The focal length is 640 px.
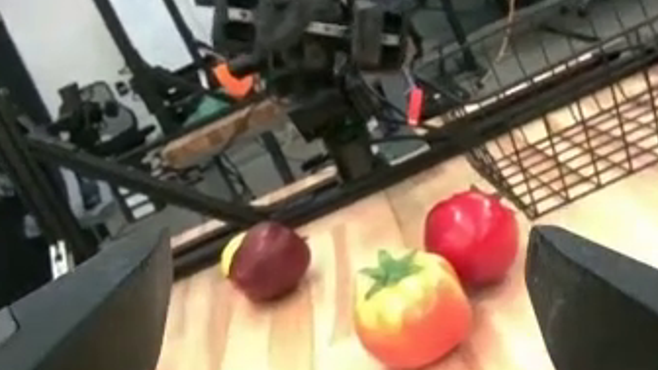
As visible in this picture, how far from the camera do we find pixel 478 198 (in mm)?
467

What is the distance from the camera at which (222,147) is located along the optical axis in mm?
1837

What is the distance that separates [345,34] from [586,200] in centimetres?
25.5

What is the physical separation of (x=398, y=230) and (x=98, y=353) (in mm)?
576

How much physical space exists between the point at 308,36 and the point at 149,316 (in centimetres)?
50.7

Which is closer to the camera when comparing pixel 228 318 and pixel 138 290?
pixel 138 290

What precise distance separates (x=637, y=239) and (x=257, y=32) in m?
0.343

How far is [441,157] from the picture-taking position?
756 millimetres

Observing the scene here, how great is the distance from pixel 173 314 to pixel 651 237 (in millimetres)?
475

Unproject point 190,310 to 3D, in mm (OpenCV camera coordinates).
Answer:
(-148, 133, 685)

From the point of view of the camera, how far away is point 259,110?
1838 millimetres

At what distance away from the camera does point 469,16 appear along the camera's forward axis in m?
4.114

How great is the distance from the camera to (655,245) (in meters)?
0.437

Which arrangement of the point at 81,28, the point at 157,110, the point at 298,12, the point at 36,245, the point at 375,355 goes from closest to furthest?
the point at 375,355 < the point at 298,12 < the point at 36,245 < the point at 157,110 < the point at 81,28

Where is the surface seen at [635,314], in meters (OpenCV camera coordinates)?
(0.038, 0.016, 0.080)

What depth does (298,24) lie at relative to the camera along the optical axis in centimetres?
52.6

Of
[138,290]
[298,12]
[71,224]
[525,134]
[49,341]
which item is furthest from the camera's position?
[71,224]

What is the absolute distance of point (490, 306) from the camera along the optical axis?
458 mm

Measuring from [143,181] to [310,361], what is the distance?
1.176 ft

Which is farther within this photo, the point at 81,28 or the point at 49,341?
the point at 81,28

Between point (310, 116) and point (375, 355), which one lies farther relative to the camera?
point (310, 116)

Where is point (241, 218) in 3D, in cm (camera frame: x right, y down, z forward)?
(-10.5, 3.9, 76.4)

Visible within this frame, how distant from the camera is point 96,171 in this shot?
0.754 metres
